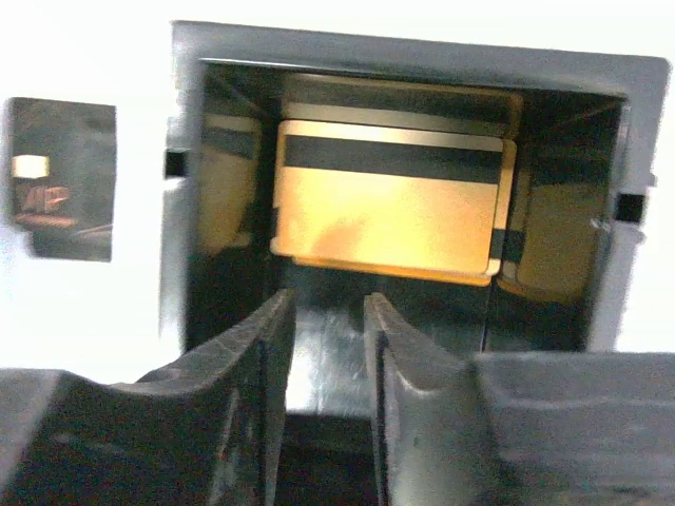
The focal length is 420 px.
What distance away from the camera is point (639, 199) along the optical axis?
99 millimetres

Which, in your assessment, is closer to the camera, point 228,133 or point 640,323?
point 228,133

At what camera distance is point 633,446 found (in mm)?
30

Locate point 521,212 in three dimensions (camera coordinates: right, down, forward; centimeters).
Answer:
(6.6, -1.4, 15.5)

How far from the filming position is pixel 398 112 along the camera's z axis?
13.9cm

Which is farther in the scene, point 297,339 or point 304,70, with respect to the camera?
point 297,339

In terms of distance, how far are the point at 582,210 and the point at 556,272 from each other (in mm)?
21

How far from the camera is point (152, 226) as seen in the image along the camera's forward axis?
180mm

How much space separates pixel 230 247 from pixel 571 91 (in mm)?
104

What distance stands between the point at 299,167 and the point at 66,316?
0.13m

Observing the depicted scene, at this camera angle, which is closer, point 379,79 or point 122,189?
point 379,79

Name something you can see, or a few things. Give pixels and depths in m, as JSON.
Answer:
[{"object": "gold credit card", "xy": [388, 201], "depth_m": 0.167}]

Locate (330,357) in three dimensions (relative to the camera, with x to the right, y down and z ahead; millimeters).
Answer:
(-7, 48, 183)

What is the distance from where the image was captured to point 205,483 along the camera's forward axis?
0.07 m

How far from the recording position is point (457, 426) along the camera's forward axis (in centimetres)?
4.8

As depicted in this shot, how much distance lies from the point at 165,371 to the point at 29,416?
50 millimetres

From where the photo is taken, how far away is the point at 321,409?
0.609 ft

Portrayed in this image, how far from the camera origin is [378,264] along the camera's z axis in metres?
0.17
